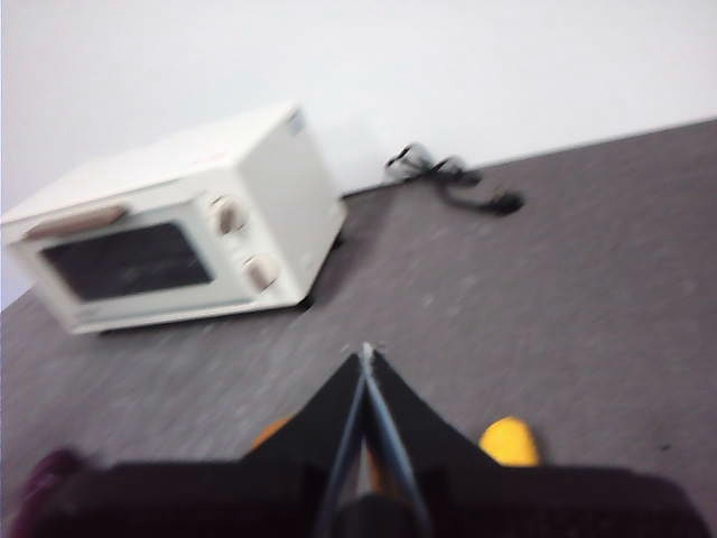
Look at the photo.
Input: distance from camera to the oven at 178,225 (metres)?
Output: Approx. 0.540 m.
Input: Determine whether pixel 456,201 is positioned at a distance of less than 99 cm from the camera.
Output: Yes.
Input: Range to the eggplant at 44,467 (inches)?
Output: Approx. 18.1 in.
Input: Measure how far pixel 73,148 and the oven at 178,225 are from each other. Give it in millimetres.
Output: Approx. 517 mm.
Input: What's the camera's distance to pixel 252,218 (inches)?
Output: Approx. 20.4 in.
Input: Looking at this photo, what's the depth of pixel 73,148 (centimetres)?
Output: Approx. 90.6 cm.
